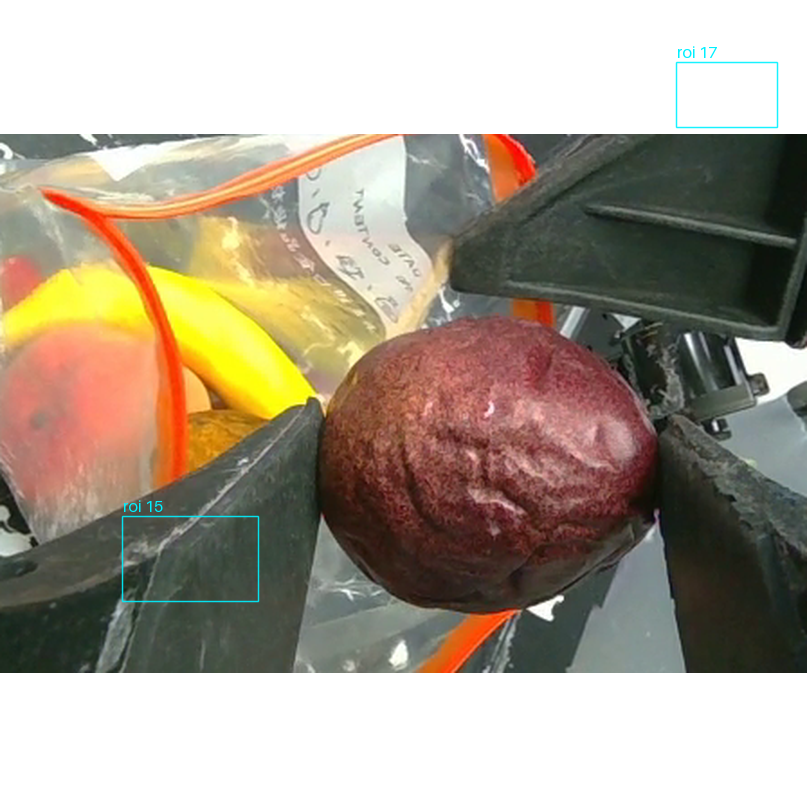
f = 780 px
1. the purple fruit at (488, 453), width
0.057 m
